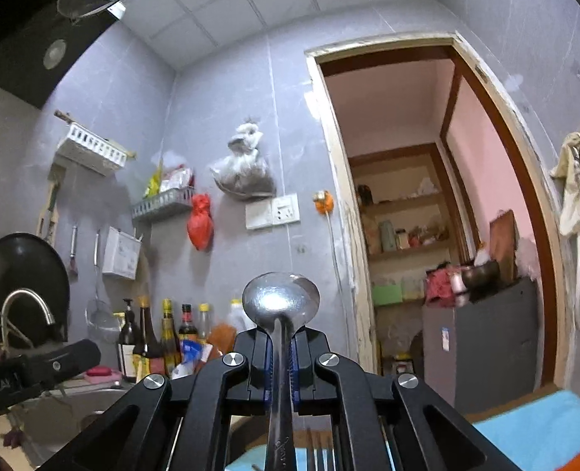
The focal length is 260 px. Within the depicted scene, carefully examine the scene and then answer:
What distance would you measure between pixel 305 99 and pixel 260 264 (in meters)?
0.617

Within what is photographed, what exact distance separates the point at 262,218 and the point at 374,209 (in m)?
1.464

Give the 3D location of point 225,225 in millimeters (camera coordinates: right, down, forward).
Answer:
(-213, -33, 829)

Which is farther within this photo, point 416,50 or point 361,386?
point 416,50

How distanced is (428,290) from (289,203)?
130.4 cm

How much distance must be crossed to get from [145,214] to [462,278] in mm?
1457

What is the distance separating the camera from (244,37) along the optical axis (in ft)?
3.596

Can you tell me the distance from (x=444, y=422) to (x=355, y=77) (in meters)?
1.842

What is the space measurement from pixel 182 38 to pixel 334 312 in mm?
1516

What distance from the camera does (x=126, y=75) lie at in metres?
0.839

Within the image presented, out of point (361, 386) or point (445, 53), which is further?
point (445, 53)

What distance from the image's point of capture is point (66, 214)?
578mm

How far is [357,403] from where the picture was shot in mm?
60

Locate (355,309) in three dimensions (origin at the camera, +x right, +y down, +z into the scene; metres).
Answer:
(0.176, 0.198, 0.653)

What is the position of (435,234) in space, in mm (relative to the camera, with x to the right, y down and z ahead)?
(1159, -15, 1806)

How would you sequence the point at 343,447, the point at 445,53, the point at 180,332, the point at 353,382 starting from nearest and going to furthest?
the point at 343,447, the point at 353,382, the point at 180,332, the point at 445,53

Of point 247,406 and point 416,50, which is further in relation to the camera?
point 416,50

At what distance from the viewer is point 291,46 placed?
96.3 centimetres

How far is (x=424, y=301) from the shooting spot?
5.489ft

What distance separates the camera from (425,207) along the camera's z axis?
6.339 ft

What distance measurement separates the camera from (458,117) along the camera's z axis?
131.0 cm

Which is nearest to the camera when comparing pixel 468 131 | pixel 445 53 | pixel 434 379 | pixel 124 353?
pixel 124 353

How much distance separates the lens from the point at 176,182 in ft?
2.694
